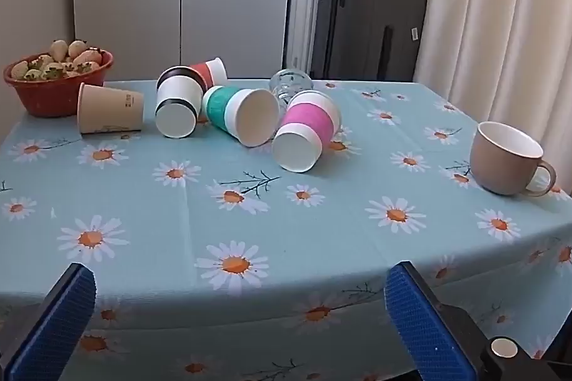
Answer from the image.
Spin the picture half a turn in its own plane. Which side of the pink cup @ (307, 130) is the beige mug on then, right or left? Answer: left
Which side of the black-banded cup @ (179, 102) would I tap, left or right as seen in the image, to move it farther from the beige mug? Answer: right
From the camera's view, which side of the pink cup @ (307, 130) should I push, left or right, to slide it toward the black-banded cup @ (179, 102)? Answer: right
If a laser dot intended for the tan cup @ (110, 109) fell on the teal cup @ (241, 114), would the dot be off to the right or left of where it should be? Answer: right
